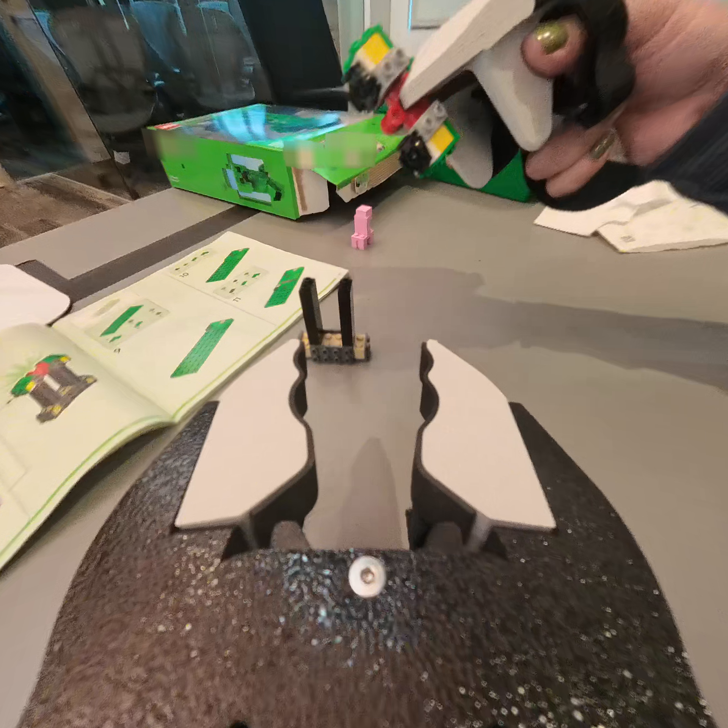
The desk at [551, 374] lies at roughly 0.219 metres from the camera.
Measured from the camera, the surface at [70, 97] is 2.352 metres away.
From the viewpoint of this photo, the surface at [584, 307] is 0.268 metres away.
The distance between the lens and the surface at [255, 405] is 0.090 metres.
Between the surface at [6, 383] and the surface at [562, 103], the one that lies farther from the camera is the surface at [6, 383].
Taking depth into account, the surface at [70, 97] and the desk at [551, 374] are 3.813 metres apart.
